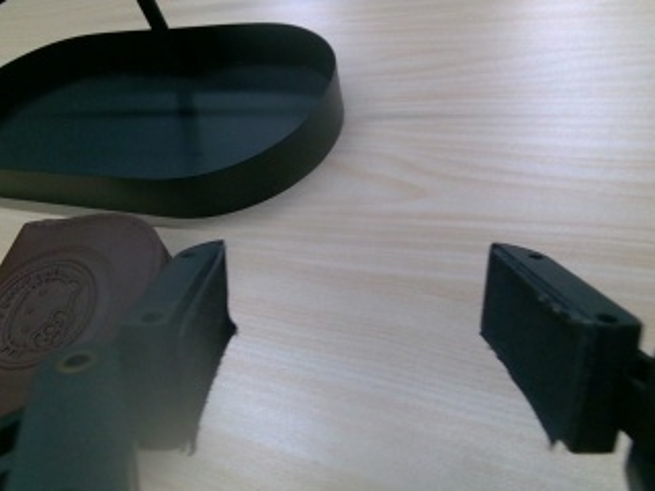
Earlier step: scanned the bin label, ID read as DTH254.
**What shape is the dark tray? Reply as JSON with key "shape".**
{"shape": "elongated with rounded ends"}

**How far does the spot at pixel (606, 88) lie from the point of view of this shot in m? Leave out the unit.**
0.245

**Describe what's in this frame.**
A wrist-camera view of two dark gripper fingers over a light wood-grain surface, with a dark shallow tray at upper left and a brown item with a round embossed design at left.

**Which is at a greater distance from the camera, the spot at pixel (623, 406) or the brown pouch seen at (37, 307)?**
brown pouch seen at (37, 307)

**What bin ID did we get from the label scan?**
DTH254

**depth of the spot at pixel (580, 72)
Measure in m. Leave out the unit.**
0.258

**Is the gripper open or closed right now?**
The gripper is open.

